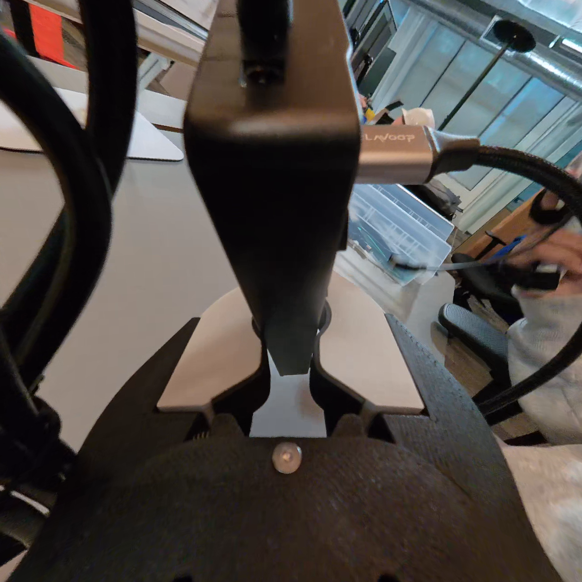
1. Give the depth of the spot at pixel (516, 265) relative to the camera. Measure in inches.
10.6 in.
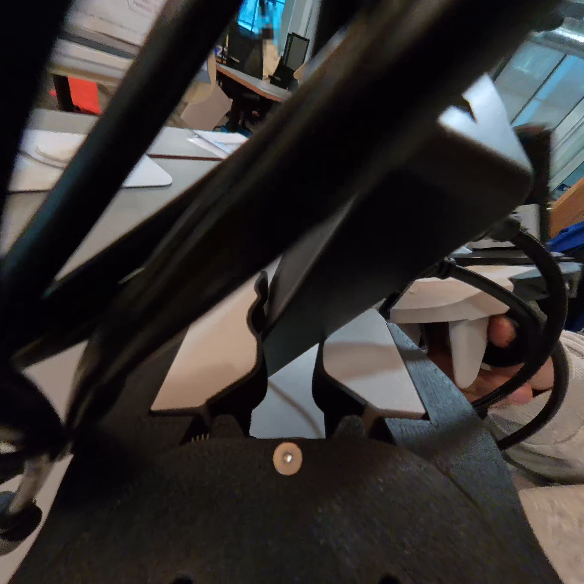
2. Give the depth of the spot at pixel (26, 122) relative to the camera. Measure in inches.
1.3 in.
